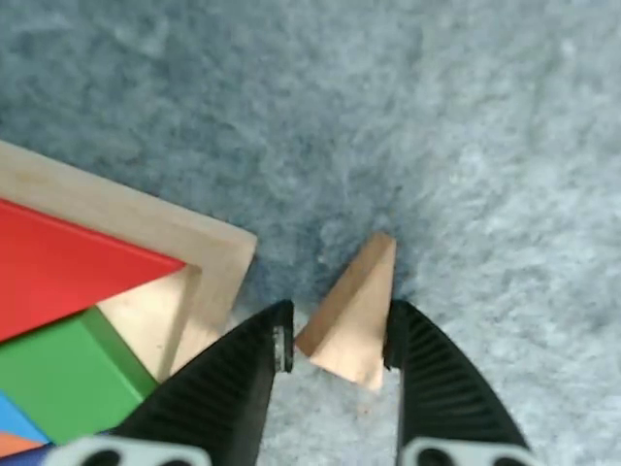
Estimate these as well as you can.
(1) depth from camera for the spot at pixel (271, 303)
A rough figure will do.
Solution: approximately 0.12 meters
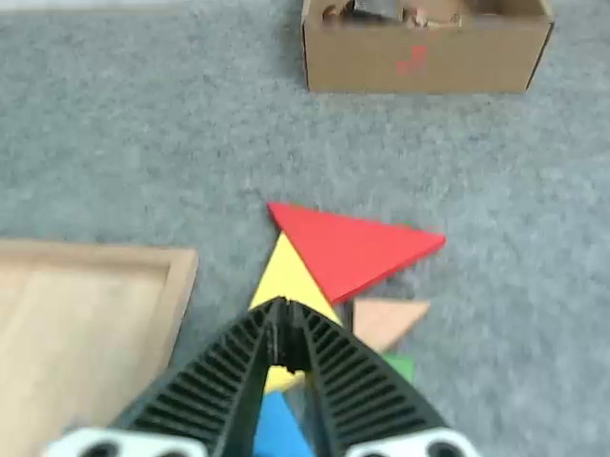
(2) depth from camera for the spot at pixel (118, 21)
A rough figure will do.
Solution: approximately 0.32 meters
